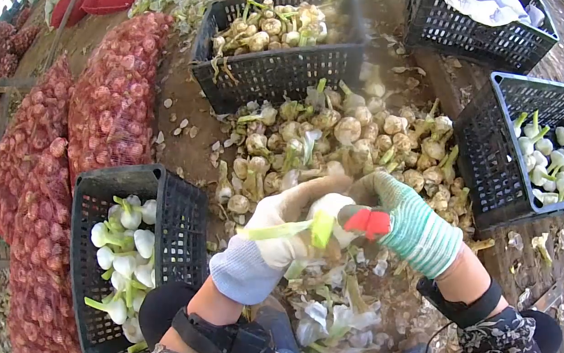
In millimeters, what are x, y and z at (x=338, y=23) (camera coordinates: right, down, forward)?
(133, -441, 710)

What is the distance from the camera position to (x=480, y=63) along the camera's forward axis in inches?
26.01

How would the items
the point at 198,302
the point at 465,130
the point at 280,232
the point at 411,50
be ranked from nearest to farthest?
the point at 280,232, the point at 198,302, the point at 465,130, the point at 411,50

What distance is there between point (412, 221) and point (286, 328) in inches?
18.25

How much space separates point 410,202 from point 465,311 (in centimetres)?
12.7

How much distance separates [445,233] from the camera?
214mm

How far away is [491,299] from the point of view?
0.192 meters

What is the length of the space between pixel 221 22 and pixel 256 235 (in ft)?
2.617

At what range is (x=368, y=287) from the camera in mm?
615

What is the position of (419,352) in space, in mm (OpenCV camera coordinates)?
(290, 409, 495)

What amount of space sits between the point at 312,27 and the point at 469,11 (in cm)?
37.2

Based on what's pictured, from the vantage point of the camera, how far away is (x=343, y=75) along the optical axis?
0.694 m

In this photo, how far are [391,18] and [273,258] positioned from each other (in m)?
1.038

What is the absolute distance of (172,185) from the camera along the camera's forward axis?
53.5 centimetres

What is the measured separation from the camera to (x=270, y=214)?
0.880ft

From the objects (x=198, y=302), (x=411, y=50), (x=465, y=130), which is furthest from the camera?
(x=411, y=50)

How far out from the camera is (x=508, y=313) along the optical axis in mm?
185

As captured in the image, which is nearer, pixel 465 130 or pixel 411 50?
pixel 465 130

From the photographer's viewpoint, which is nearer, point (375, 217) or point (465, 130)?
point (375, 217)

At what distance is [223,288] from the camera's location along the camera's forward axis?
0.823 ft

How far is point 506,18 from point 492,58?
21.7 cm

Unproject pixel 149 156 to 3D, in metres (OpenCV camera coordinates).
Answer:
(-0.422, -0.064, 0.805)
